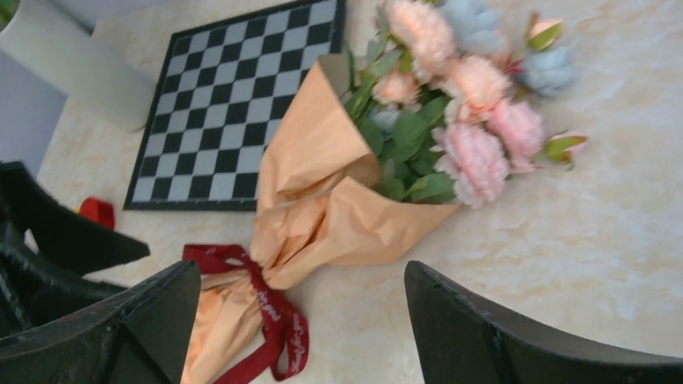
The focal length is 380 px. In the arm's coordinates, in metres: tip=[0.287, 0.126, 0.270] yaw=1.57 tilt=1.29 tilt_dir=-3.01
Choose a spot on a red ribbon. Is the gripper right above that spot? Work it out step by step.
Red ribbon: at (219, 259)
Going straight down, the gripper lands at: (413, 328)
Gap right in the image: about -0.185 m
Gap up in the image: about 0.073 m
Image right, in the arm's axes = (cos(yaw), sin(yaw)) = (cos(1.57), sin(1.57)) = (0.001, 1.000)
Image up, in the arm's axes = (-sin(yaw), cos(yaw)) = (-1.000, 0.001)
Move = gap right * image right + gap up * image up = -0.185 * (0.001, 1.000) + 0.073 * (-1.000, 0.001) = (-0.073, -0.185) m
Goal = tip + move = (0.287, 0.126) + (-0.073, -0.185) = (0.214, -0.059) m
Length of the move = sqrt((-0.073)^2 + (-0.185)^2) = 0.199 m
Lined up (within 0.02 m)? 0.199 >= 0.02, so no
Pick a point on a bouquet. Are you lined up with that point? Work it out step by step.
Bouquet: at (409, 134)
Going straight down, the gripper lands at: (413, 328)
Gap right in the image: about 0.028 m
Gap up in the image: about 0.159 m
Image right, in the arm's axes = (cos(yaw), sin(yaw)) = (cos(1.57), sin(1.57)) = (0.001, 1.000)
Image up, in the arm's axes = (-sin(yaw), cos(yaw)) = (-1.000, 0.001)
Move = gap right * image right + gap up * image up = 0.028 * (0.001, 1.000) + 0.159 * (-1.000, 0.001) = (-0.159, 0.028) m
Goal = tip + move = (0.287, 0.126) + (-0.159, 0.028) = (0.128, 0.154) m
Length of the move = sqrt((-0.159)^2 + 0.028^2) = 0.161 m
Lined up (within 0.02 m)? 0.161 >= 0.02, so no
